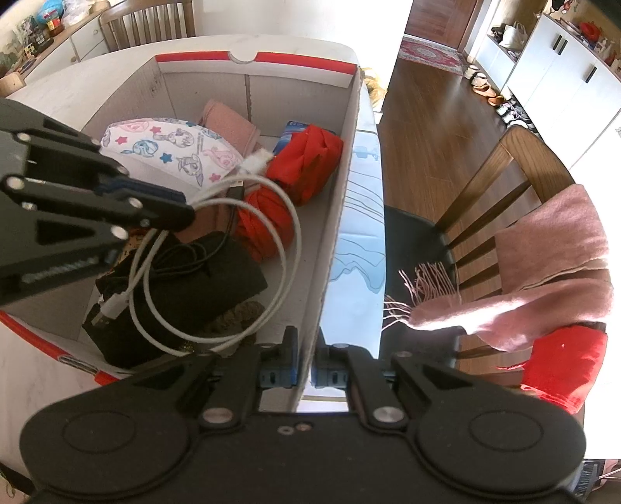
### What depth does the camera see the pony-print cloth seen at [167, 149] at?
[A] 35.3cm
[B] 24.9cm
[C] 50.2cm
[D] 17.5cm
D

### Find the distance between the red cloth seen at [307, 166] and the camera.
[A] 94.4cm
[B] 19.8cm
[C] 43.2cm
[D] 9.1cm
B

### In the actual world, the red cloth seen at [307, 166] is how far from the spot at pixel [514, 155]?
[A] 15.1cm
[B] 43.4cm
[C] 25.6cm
B

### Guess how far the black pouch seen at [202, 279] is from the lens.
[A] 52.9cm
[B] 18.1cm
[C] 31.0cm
B

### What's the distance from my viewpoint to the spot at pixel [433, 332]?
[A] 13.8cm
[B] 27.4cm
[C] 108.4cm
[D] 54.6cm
D

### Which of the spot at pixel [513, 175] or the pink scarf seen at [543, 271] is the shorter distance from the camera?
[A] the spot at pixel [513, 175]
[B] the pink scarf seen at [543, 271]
B

